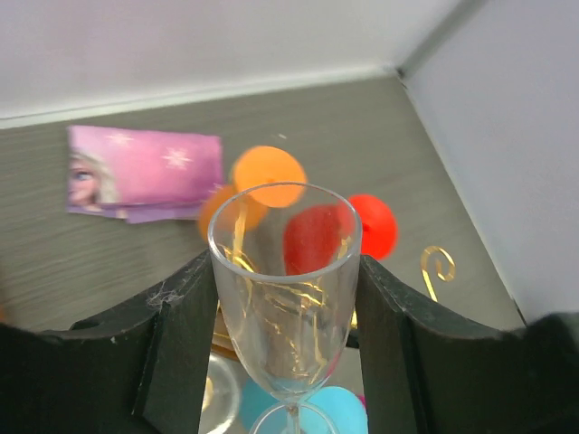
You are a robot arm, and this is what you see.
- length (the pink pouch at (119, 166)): 23.0 cm.
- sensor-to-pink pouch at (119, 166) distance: 55.7 cm.
